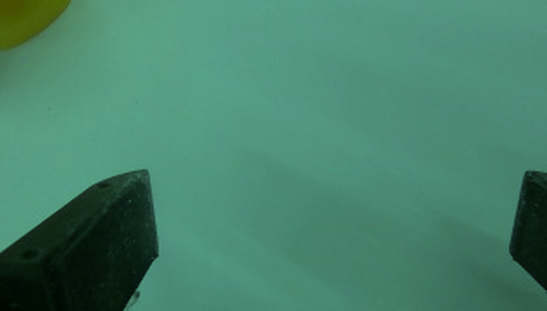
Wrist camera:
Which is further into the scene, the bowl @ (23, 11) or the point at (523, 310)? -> the bowl @ (23, 11)
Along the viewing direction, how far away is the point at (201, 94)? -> ~15.5 cm
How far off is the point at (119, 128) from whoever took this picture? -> ~15.9 cm
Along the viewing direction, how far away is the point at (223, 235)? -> ~12.8 cm
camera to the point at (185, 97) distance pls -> ~15.7 cm
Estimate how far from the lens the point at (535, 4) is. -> ~13.2 cm
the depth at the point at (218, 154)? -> ~14.2 cm
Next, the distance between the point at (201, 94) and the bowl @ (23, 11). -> ~10.4 cm
